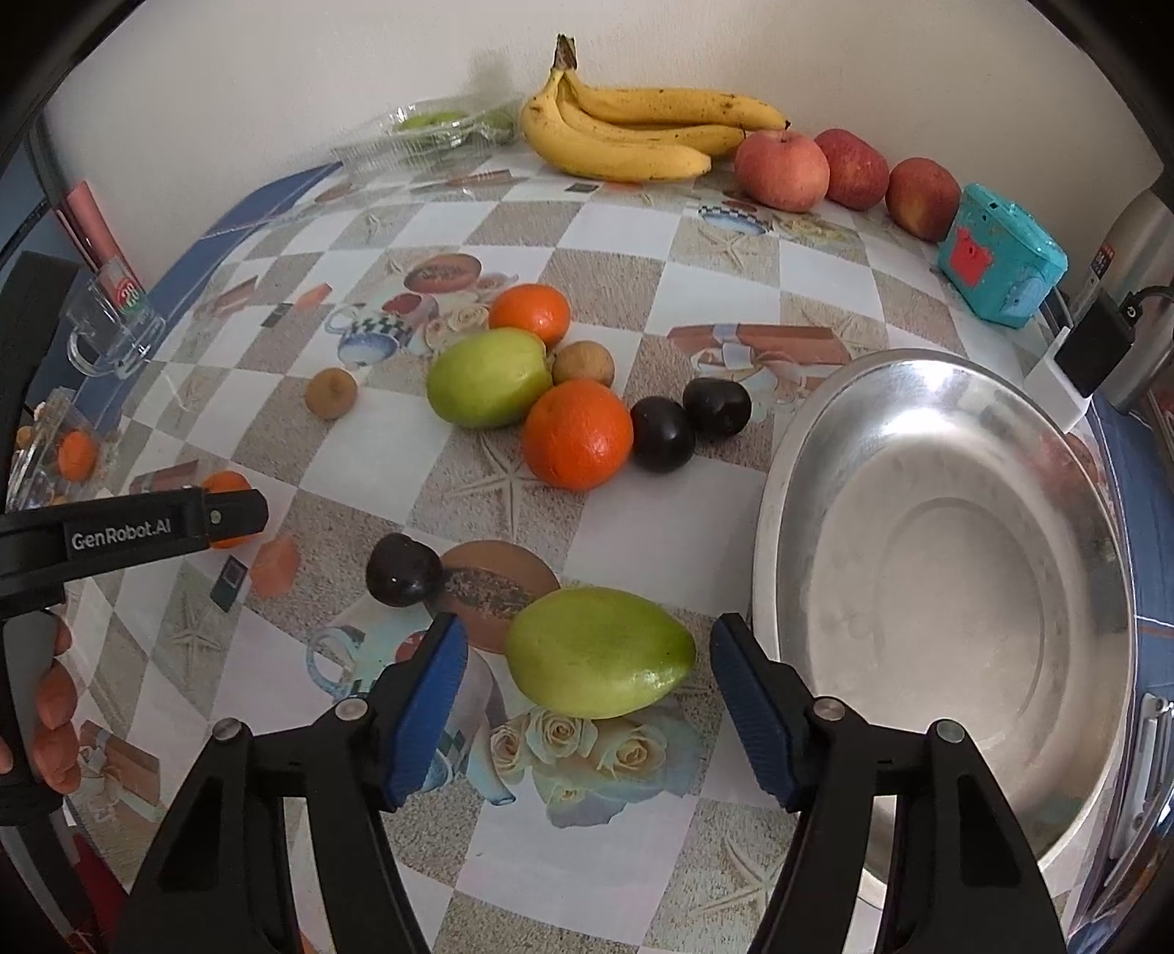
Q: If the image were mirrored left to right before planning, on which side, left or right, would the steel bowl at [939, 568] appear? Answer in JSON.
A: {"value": "left"}
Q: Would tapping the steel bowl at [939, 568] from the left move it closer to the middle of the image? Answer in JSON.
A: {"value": "no"}
